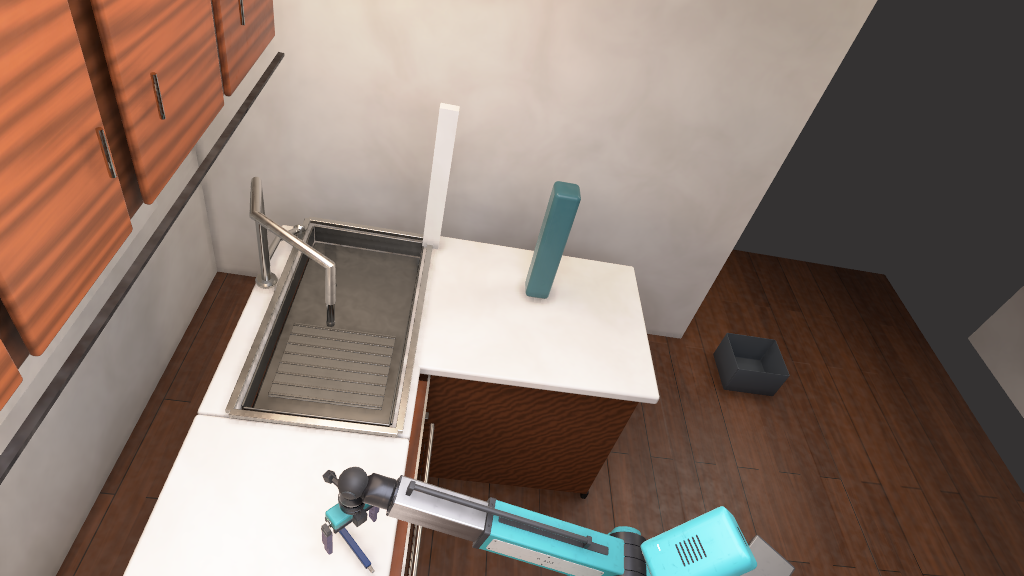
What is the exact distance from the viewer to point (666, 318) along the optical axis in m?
3.761

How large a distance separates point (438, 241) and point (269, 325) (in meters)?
0.778

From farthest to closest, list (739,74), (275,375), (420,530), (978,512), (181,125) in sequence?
1. (978,512)
2. (739,74)
3. (275,375)
4. (420,530)
5. (181,125)

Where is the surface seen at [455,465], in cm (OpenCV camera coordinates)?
(-25.2, 79.0, 275.1)

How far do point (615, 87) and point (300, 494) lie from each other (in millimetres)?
2067

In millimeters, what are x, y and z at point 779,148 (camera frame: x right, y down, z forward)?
(1275, -665, 2946)

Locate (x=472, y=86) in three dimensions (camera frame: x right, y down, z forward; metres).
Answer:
(-0.176, -0.896, 2.746)

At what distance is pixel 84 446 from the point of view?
237.1cm

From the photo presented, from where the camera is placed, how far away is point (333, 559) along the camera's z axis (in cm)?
167.7

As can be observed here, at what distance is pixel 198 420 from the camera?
1.889 m

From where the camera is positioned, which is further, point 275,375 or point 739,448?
point 739,448

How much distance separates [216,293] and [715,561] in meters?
3.120

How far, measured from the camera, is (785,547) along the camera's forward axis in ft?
9.784

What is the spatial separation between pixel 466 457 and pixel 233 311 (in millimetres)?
1584

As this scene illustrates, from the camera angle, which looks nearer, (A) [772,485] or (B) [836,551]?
(B) [836,551]

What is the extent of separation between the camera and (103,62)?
1.179m

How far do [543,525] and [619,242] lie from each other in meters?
2.091

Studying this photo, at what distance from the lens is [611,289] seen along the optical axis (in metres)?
2.704

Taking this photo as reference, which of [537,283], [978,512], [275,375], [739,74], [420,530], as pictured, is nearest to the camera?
[420,530]

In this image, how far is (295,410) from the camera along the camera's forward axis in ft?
6.778

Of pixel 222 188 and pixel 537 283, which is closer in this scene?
pixel 537 283

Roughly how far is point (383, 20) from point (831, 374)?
3.339 meters

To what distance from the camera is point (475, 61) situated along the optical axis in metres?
2.668
